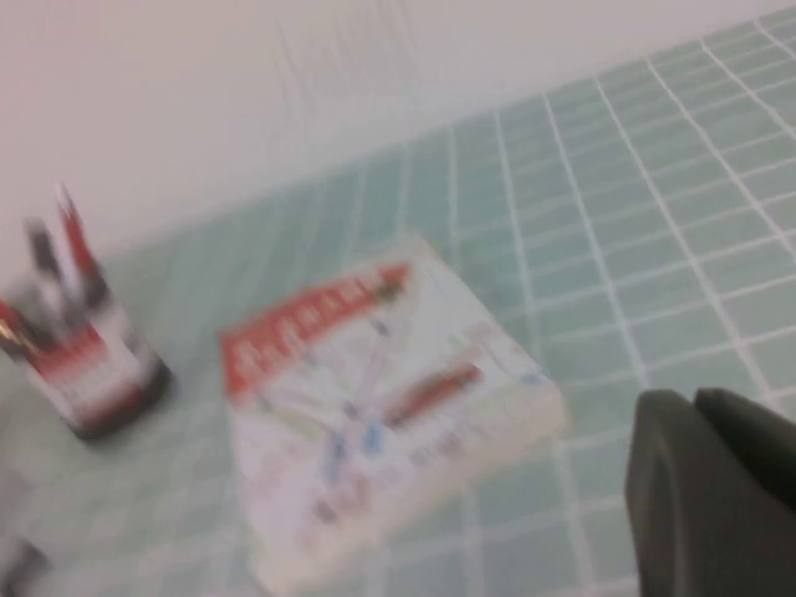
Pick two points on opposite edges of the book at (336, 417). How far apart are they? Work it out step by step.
True size ≈ 17.2 cm
Opposite edges: (238, 480), (494, 318)
Size in the image = √((494 − 238)² + (480 − 318)²) = 303 px
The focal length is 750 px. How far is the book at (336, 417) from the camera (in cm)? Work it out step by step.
Distance = focal length × true size / size in the image = 750 × 17.2 / 303 = 42.6 cm
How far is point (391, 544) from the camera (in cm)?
35.9
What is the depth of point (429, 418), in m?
0.392
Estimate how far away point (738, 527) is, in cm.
7.5
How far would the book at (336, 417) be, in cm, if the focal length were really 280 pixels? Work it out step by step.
Distance = focal length × true size / size in the image = 280 × 17.2 / 303 = 15.9 cm
